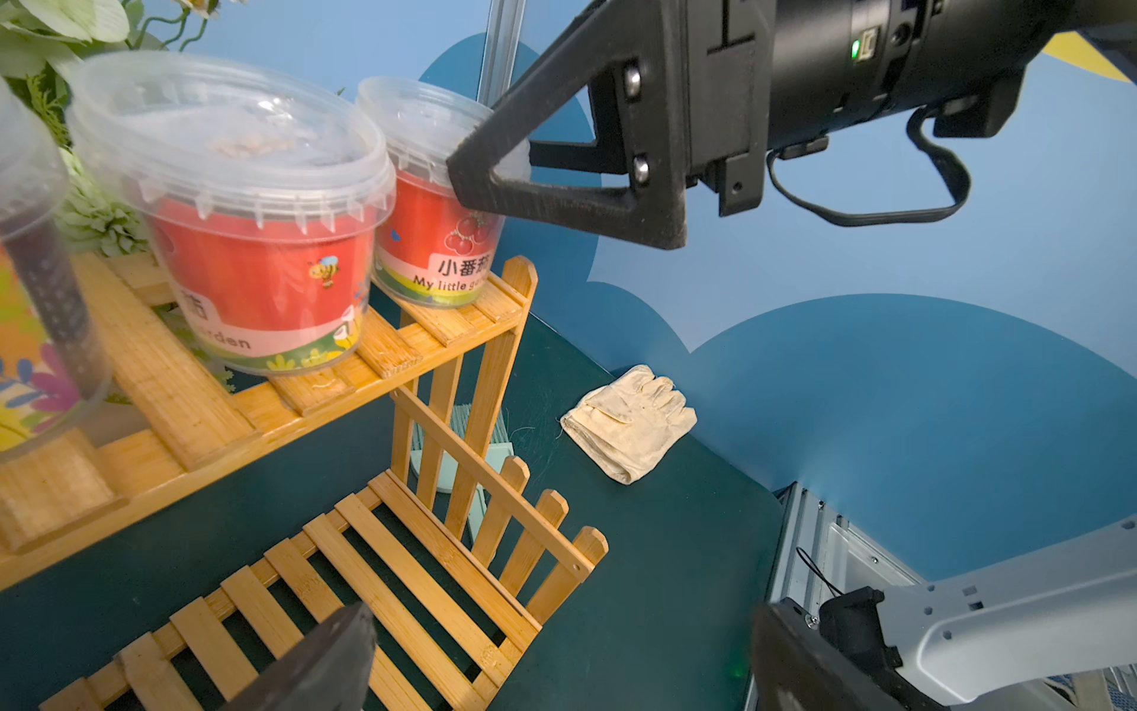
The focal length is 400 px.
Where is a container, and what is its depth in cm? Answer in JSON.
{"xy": [250, 166], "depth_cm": 9.5}
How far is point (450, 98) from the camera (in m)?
0.168
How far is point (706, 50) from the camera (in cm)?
9.8
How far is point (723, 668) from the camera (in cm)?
40.2
